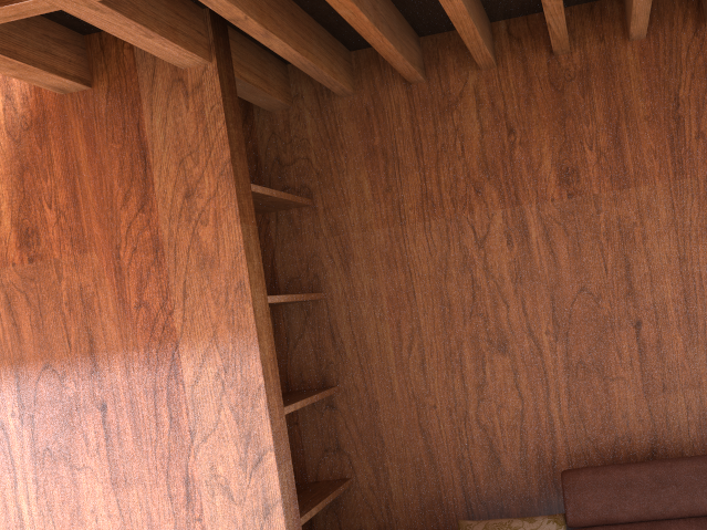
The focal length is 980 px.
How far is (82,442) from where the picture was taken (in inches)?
130

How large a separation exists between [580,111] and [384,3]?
0.93 m

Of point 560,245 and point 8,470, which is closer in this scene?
point 8,470

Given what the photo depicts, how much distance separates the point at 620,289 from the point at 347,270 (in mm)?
1066

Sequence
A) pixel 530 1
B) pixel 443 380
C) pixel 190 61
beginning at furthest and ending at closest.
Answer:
pixel 443 380
pixel 530 1
pixel 190 61

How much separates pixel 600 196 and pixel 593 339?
541 mm

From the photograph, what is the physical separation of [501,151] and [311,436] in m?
1.37

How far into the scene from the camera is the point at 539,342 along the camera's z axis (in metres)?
3.75

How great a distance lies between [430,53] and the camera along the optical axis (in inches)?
152

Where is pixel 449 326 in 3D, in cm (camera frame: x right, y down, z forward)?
(38, 24, 384)

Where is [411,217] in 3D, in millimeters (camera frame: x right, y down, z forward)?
(227, -186, 3882)

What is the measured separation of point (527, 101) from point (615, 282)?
30.3 inches

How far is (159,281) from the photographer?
3232mm

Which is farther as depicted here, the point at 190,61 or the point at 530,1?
the point at 530,1

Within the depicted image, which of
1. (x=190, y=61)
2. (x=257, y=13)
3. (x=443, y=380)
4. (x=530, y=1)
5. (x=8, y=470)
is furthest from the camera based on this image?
(x=443, y=380)

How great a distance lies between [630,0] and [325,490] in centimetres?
206

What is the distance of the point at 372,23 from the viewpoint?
3006mm

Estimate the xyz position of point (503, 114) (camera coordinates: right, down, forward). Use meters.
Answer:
(0.58, -0.58, 3.79)

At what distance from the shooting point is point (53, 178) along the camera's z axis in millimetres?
3329

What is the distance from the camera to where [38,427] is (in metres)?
3.34

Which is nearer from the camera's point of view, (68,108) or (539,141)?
(68,108)

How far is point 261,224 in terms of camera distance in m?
4.04

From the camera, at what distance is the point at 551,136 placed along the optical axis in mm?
3748
